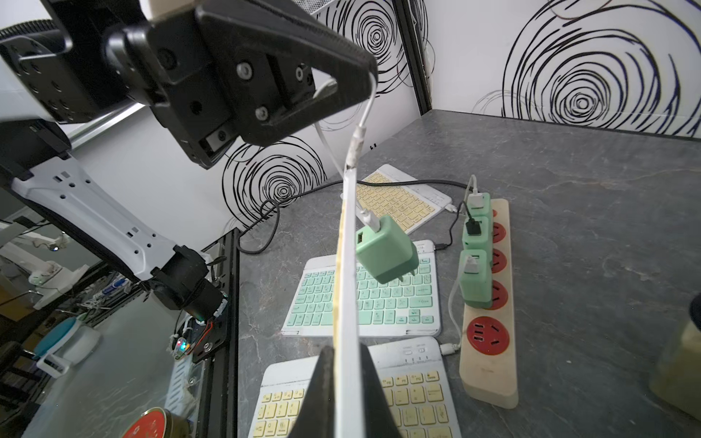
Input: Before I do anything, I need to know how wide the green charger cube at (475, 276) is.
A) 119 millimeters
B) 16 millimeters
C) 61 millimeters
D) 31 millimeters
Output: D) 31 millimeters
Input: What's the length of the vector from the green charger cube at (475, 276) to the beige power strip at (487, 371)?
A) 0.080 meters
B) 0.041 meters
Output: A) 0.080 meters
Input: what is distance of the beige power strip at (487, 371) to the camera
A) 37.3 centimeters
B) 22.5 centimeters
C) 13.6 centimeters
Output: B) 22.5 centimeters
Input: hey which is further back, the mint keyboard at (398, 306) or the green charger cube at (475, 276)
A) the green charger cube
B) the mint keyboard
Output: B) the mint keyboard
